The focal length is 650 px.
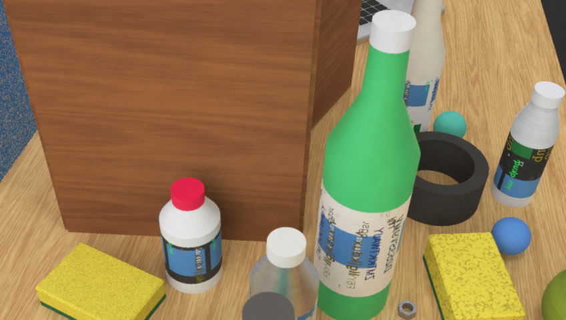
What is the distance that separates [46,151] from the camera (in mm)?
620

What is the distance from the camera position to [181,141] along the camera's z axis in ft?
1.97

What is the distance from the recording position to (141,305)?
1.945 ft

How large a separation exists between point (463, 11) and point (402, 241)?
1.774 ft

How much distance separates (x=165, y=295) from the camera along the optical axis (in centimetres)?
63.0

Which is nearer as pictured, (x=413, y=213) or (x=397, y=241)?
(x=397, y=241)

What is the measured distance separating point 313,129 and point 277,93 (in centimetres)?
27.8

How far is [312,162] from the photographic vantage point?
78.8cm

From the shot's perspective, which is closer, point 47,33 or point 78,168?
point 47,33

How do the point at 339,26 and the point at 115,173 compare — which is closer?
the point at 115,173

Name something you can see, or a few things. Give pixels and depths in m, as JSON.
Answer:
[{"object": "ball", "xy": [511, 235], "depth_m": 0.663}, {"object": "bottle", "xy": [191, 238], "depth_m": 0.584}]

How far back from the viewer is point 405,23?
445 mm

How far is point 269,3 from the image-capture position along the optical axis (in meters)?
0.51

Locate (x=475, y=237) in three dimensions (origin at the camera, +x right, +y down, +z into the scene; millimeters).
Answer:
(194, 78, 657)

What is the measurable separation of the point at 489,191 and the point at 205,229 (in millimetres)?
356

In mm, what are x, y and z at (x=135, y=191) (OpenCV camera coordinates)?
(-147, 32, 647)

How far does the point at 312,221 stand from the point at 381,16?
0.31 meters

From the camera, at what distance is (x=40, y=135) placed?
60.8 centimetres
